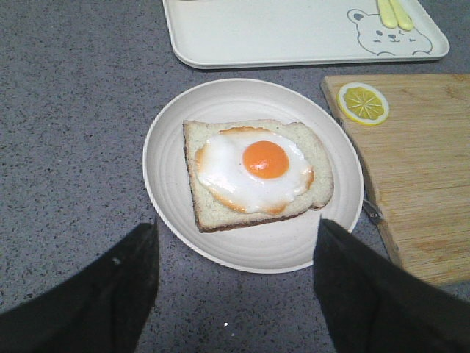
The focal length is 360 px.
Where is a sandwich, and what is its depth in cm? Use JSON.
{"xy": [253, 173], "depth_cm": 31.3}
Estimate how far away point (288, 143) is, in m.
0.34
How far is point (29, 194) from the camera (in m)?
0.29
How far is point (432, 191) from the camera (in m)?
0.35
